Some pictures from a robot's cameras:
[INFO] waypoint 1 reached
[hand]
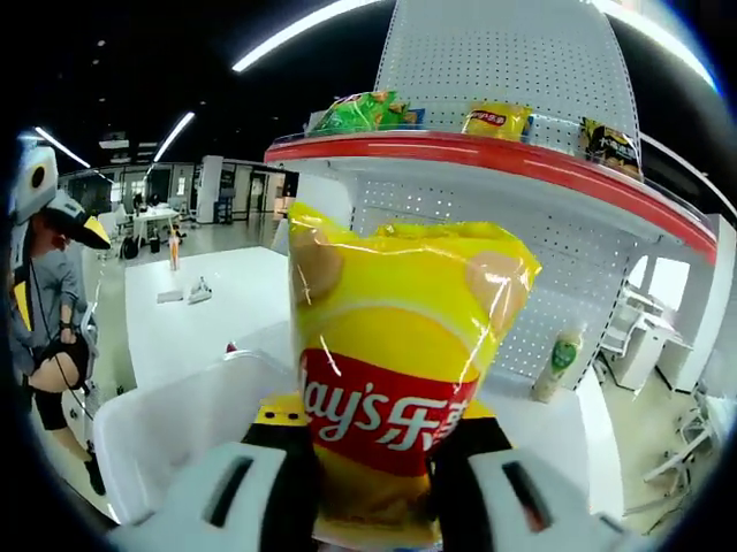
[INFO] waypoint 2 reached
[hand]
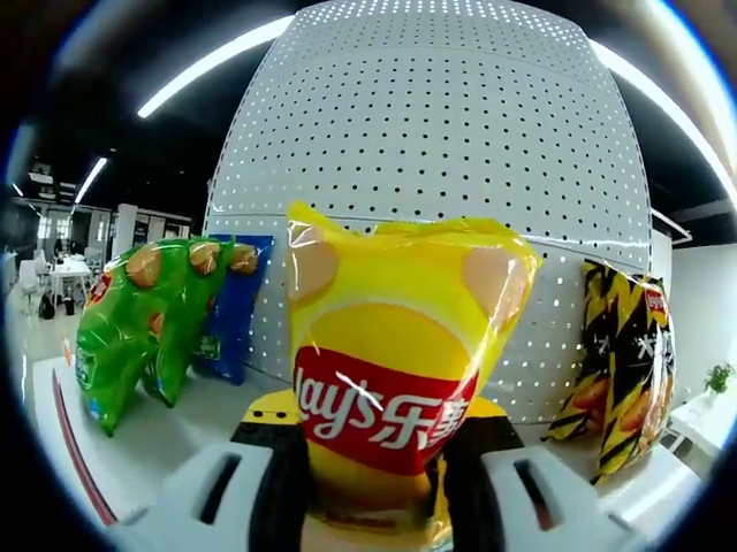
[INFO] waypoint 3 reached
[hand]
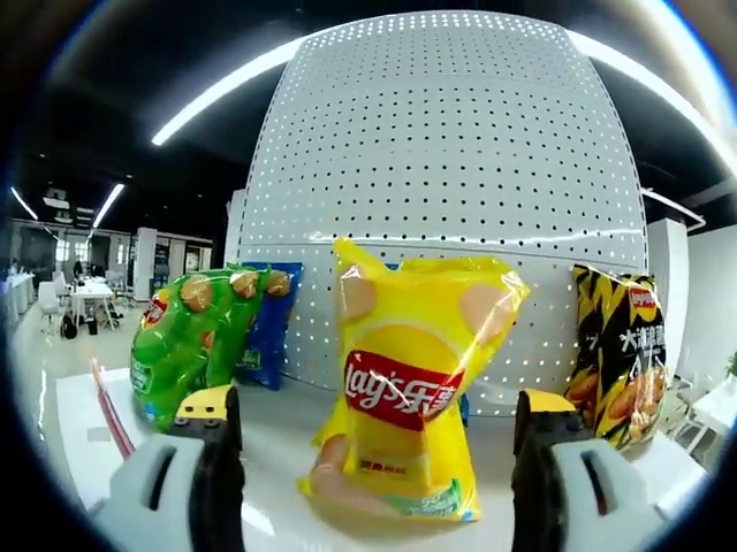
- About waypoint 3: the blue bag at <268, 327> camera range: 0.309 metres
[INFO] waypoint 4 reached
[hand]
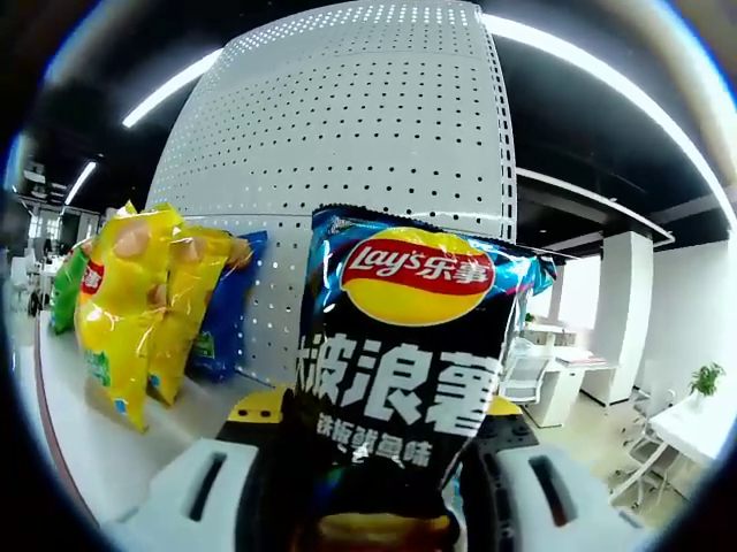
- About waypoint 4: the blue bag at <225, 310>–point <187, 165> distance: 0.333 metres
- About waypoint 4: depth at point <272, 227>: 0.276 metres
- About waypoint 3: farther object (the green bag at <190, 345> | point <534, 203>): Point <534, 203>
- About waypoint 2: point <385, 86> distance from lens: 0.258 metres
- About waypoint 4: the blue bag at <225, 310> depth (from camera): 0.230 metres
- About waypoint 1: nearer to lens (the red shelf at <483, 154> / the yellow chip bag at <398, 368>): The yellow chip bag
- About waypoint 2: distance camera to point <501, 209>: 0.232 metres
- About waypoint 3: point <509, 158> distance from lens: 0.266 metres
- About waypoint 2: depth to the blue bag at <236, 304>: 0.255 metres
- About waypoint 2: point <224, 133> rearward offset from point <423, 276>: 1.904 metres
